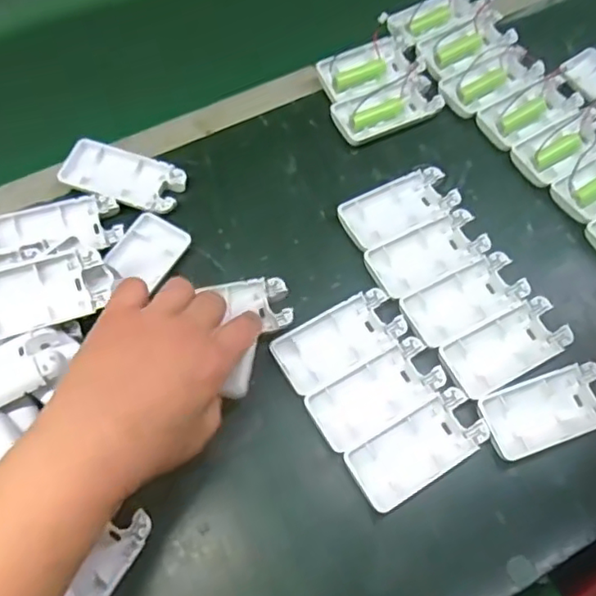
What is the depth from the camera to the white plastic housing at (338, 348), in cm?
43.9
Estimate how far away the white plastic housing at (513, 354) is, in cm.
43.9
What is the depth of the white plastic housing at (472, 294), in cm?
45.5
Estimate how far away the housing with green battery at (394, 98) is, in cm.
53.6
